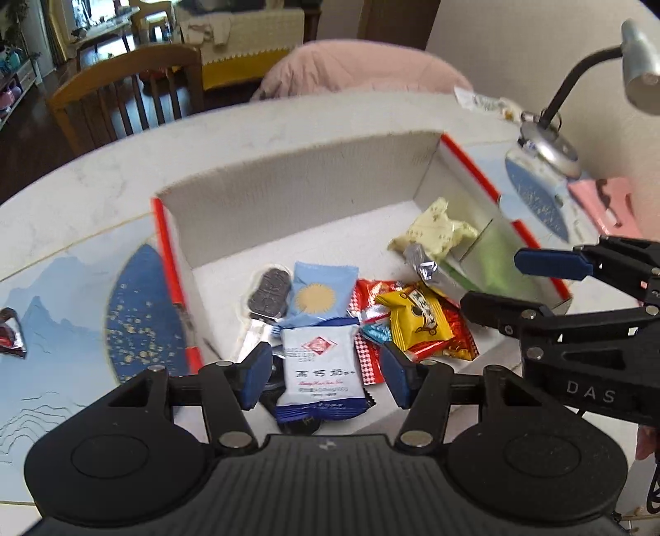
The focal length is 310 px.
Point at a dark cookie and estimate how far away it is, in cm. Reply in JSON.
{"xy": [269, 290], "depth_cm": 27.6}
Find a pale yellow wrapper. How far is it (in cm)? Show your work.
Pixel: (433, 231)
Endpoints: (414, 220), (447, 255)
Size in pixels = √((447 − 414)² + (255 − 220)²) = 48 px
Actual size ≈ 4.7 cm
Distance = focal length × actual size ÷ size in pixels = 310 × 4.7 ÷ 48 = 30.4 cm
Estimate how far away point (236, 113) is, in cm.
42.4
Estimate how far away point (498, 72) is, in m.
0.69
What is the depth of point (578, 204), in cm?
44.8
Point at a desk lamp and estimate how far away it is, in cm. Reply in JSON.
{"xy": [553, 140], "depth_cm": 50.0}
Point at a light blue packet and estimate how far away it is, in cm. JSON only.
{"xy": [319, 293], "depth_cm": 27.3}
